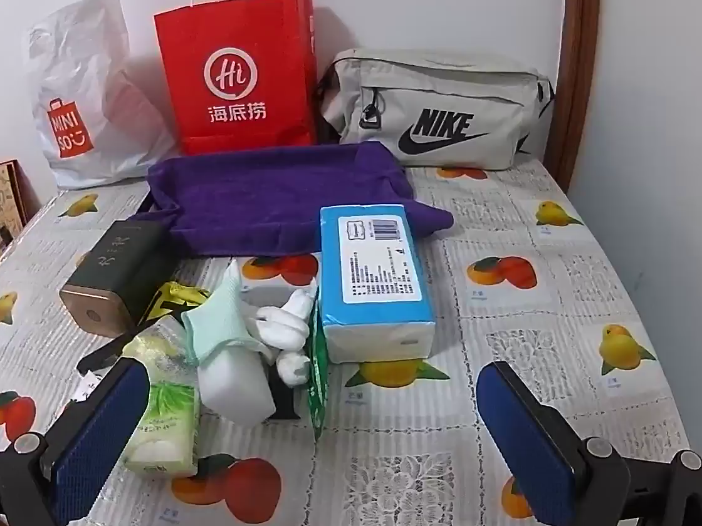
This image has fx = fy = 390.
Operator: Suppose the red paper bag at (237, 58) gets bumped rightward in the photo. Does that move it toward the centre?
Robot: yes
Operator: If someone blew on the red paper bag at (237, 58) from the side facing away from the middle of the photo, which way would it drift in the image, right or left?
Robot: right
